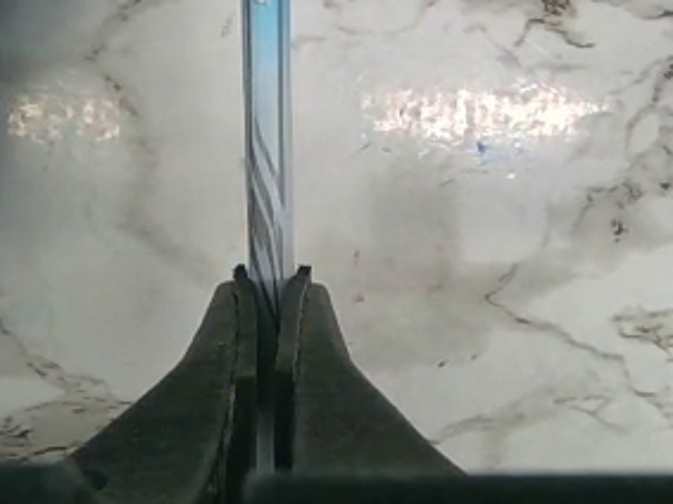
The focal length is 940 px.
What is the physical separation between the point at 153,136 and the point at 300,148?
0.099 ft

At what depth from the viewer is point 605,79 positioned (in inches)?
7.58

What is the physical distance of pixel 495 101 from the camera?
7.57 inches

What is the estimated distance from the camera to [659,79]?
194mm

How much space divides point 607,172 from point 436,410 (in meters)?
0.07

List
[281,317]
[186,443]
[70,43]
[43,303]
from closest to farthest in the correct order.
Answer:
[186,443]
[281,317]
[70,43]
[43,303]

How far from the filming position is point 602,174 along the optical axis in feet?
0.66

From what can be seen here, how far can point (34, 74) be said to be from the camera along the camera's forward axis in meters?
0.18

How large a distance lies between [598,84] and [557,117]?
0.01 meters

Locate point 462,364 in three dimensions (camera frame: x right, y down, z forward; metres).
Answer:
(0.029, 0.026, 0.219)

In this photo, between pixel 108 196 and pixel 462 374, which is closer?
pixel 108 196

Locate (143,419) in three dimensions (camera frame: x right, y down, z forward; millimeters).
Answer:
(-19, 17, 94)

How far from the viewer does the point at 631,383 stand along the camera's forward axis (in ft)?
0.74

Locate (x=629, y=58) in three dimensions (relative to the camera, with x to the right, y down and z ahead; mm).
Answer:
(60, -40, 191)

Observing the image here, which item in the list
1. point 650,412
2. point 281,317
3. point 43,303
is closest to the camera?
point 281,317

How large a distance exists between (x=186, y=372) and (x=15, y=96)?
0.10 meters

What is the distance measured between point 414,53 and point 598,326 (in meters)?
0.08

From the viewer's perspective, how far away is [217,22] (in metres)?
0.18

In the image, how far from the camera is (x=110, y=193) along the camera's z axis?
0.19m

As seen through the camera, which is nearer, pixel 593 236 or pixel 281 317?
pixel 281 317

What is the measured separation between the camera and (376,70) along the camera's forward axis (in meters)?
0.19

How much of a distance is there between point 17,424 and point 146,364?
0.110 ft
